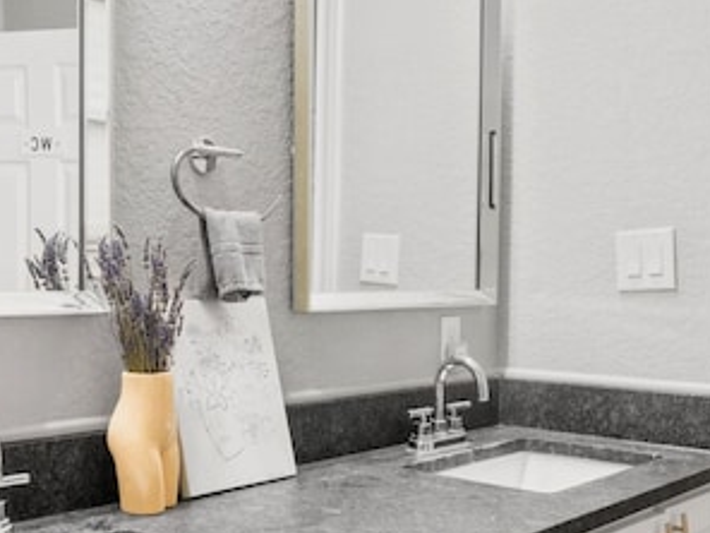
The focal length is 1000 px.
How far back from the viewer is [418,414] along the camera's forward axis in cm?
188

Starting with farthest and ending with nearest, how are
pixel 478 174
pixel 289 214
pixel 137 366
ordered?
pixel 478 174 > pixel 289 214 > pixel 137 366

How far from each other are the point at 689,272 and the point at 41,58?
4.08 ft

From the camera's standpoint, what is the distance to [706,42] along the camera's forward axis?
1935 millimetres

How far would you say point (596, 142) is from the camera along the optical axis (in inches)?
82.1

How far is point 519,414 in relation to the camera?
2.17 m

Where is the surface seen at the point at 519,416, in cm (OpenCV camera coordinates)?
(36, 33, 217)

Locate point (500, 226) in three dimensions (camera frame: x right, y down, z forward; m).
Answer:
(0.32, -0.09, 2.21)

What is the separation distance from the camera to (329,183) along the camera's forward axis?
184 centimetres

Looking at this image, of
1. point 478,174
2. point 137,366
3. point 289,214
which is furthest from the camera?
point 478,174

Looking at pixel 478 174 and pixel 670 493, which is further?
pixel 478 174

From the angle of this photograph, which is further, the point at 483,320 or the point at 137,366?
the point at 483,320

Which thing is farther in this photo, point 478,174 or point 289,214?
point 478,174

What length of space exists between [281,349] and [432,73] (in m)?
0.69

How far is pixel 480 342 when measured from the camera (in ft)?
7.14

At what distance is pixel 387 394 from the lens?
75.5 inches

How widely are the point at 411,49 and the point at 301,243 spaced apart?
52 cm

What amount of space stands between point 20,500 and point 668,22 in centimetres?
148

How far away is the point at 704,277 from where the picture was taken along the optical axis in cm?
192

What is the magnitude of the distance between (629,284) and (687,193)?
209 millimetres

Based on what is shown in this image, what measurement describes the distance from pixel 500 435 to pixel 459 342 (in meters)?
0.21

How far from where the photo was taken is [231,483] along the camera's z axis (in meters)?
1.51

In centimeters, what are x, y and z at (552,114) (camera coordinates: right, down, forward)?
(42, -32, 216)
